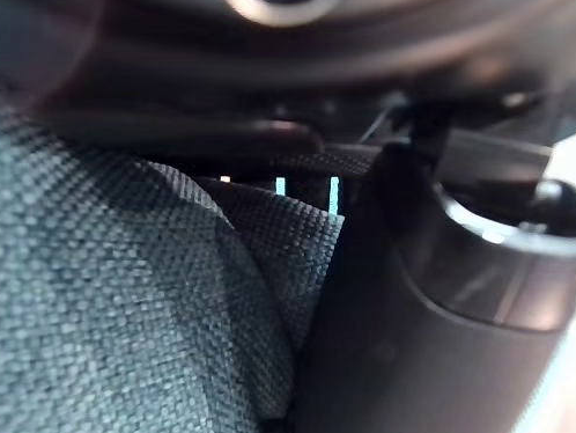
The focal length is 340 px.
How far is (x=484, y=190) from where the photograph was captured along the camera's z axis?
0.059 meters

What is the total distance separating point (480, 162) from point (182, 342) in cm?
6.0

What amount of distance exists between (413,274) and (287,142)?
0.033 meters

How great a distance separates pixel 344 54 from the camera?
0.050 metres

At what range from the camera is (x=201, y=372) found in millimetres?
63

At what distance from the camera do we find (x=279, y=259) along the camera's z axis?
74 millimetres

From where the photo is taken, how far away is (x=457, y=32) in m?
0.049

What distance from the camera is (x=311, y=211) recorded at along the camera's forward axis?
0.076m

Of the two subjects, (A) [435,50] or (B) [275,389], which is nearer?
(A) [435,50]

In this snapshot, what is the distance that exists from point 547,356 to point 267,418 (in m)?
0.054

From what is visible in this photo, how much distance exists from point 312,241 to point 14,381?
0.056m

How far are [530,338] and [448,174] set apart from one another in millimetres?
29

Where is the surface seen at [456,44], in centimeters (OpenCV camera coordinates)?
(2.3, -2.4, 5.0)

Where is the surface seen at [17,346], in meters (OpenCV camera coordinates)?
(-0.040, 0.019, 0.049)

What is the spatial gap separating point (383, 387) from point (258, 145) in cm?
5.0

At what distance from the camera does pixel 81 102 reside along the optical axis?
0.056 m

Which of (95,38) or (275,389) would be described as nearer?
(95,38)

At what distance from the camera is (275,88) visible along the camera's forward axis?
0.054 meters

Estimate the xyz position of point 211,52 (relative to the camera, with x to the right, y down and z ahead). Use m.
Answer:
(-0.011, -0.023, 0.050)

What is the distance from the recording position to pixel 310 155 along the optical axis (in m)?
0.075
